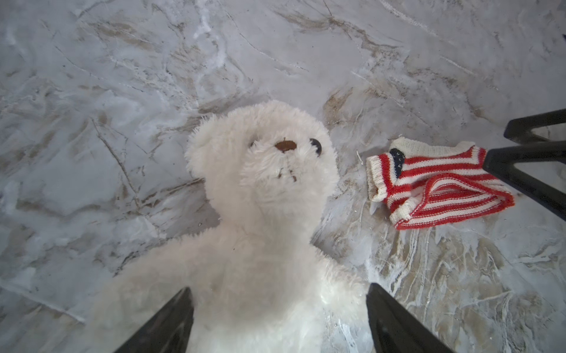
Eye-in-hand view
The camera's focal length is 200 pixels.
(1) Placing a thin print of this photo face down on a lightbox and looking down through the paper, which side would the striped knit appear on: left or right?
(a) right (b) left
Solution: (b) left
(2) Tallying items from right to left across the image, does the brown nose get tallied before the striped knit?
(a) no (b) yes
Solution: (a) no
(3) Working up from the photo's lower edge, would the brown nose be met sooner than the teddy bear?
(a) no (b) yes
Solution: (a) no
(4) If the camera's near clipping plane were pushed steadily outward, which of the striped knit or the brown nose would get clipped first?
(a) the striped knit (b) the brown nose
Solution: (b) the brown nose
